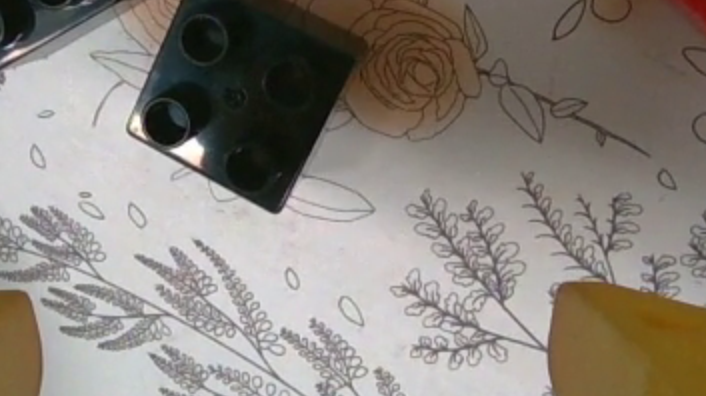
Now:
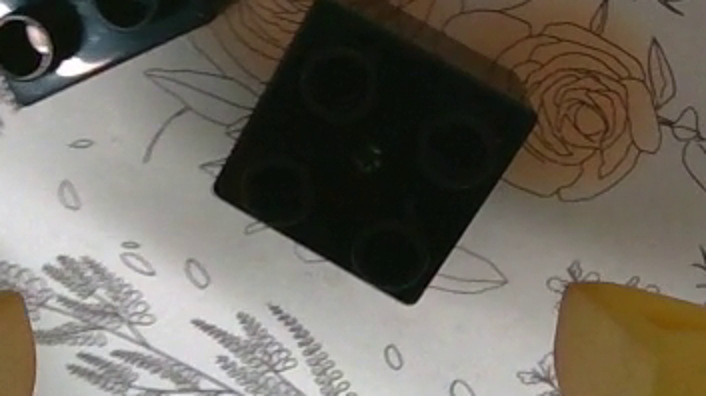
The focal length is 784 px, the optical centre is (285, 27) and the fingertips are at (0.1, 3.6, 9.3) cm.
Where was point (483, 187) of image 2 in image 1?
[313, 112]
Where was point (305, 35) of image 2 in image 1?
[182, 7]
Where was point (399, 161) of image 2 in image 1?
[253, 98]
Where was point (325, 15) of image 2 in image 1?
out of view
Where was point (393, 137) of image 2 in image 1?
[246, 80]
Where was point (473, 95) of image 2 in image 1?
[294, 39]
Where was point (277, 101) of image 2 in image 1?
[166, 59]
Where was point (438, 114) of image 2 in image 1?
[273, 57]
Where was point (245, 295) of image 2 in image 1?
[174, 231]
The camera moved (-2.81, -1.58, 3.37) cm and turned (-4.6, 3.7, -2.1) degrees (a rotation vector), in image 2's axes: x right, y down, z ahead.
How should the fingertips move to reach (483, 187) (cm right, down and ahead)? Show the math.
Match in image 1: (313, 112)
Lens distortion: small
Without the rotation = (313, 112) rotated by (4.6, -3.7, 2.1) degrees = (260, 49)
Parallax in x = 260 - 483 = -223 px
Pixels from centre = 260 - 285 = -25 px
Depth = (focal length × move right - pixels from centre × move ahead) / parallax = (784 × (-2.81) - (-25) × 3.37) / (-223) = (-2203.04 - (-84.25)) / (-223) = -2118.79 / (-223) = 9.5 cm
Right of the camera = (x - centre x) × depth / focal length = (483 - 285) × 9.5 / 784 = 2.4 cm
Down from the camera = (y - centre y) × depth / focal length = (187 - 27) × 9.5 / 784 = 1.9 cm
Offset = (right, down, depth) - fingertips = (2.4, 1.9, 9.5) - (0.1, 3.6, 9.3) = (2.3, -1.7, 0.2) cm
Between the fingers? maybe
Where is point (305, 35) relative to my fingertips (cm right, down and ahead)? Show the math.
Match in image 1: (182, 7)
Lens distortion: small
Without the rotation = (182, 7) rotated by (4.6, -3.7, 2.1) degrees = (131, -62)
Parallax in x = 131 - 305 = -174 px
Pixels from centre = 131 - 285 = -154 px
Depth = (focal length × move right - pixels from centre × move ahead) / parallax = (784 × (-2.81) - (-154) × 3.37) / (-174) = (-2203.04 - (-518.98)) / (-174) = -1684.06 / (-174) = 9.7 cm
Right of the camera = (x - centre x) × depth / focal length = (305 - 285) × 9.7 / 784 = 0.2 cm
Down from the camera = (y - centre y) × depth / focal length = (35 - 27) × 9.7 / 784 = 0.1 cm
Offset = (right, down, depth) - fingertips = (0.2, 0.1, 9.7) - (0.1, 3.6, 9.3) = (0.1, -3.5, 0.4) cm
Between the fingers? no
